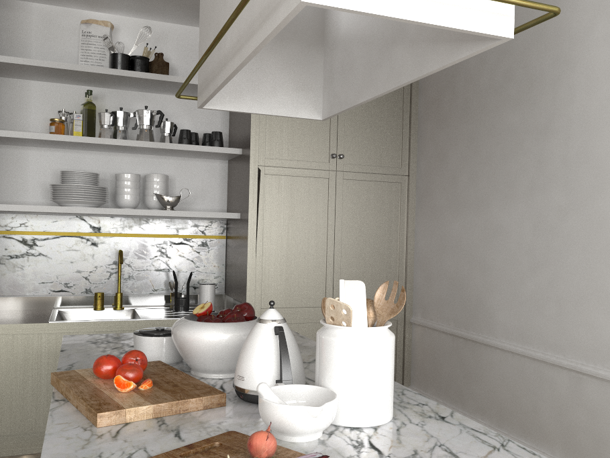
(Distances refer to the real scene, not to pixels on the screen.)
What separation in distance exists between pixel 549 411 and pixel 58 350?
2.32 meters

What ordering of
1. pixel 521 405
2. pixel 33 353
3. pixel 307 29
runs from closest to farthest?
1. pixel 307 29
2. pixel 521 405
3. pixel 33 353

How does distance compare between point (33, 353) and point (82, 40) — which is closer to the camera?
point (33, 353)

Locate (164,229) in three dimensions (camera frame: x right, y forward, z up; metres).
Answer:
(-0.85, 3.63, 0.00)

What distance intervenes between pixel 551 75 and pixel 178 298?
230 cm

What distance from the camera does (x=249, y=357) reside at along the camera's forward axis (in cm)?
139

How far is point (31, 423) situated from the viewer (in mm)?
2914

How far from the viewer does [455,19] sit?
1.02 metres

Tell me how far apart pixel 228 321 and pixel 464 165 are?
1978mm

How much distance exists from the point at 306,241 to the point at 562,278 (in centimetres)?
143

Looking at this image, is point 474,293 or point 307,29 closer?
point 307,29

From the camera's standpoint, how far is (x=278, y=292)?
3.37m

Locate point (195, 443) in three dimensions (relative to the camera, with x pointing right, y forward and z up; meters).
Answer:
(-0.20, 1.09, -0.39)

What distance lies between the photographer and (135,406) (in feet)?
4.10

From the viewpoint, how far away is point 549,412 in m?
2.54

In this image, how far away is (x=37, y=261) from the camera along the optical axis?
133 inches

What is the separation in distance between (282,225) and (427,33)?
7.02 feet

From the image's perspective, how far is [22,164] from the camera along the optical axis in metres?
3.37

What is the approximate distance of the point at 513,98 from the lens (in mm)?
2823

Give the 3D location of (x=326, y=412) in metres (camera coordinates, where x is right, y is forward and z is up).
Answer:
(0.04, 1.13, -0.35)

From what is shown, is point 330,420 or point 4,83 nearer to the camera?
point 330,420

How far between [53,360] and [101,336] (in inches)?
36.8

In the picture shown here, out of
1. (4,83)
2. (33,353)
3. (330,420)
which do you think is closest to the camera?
(330,420)
